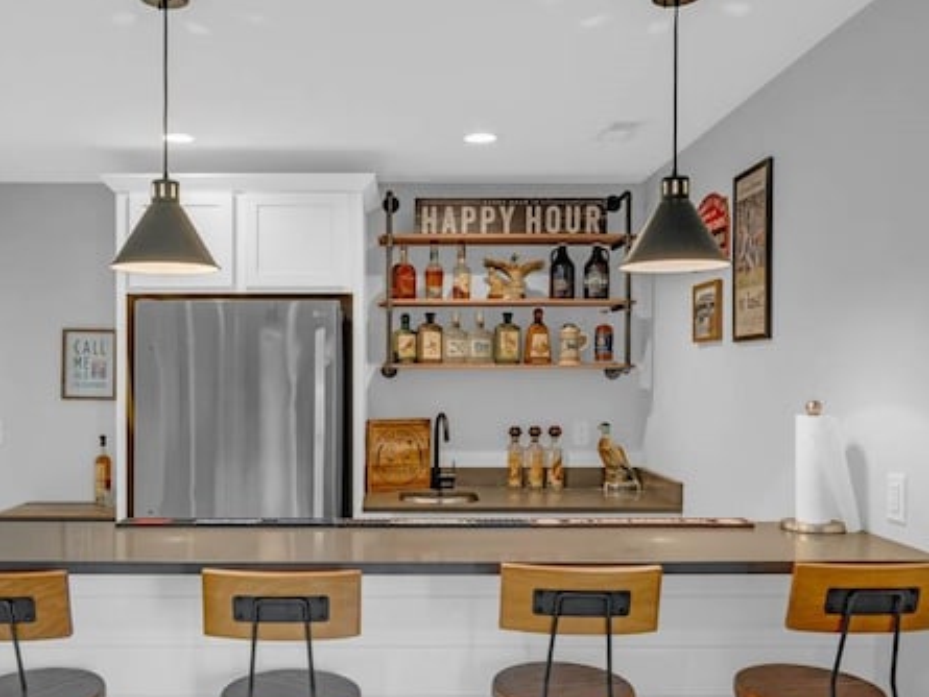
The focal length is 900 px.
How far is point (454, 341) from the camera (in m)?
4.402
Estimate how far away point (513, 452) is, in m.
4.539
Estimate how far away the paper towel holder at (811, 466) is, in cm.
250.1
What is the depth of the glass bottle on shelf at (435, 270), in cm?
437.9
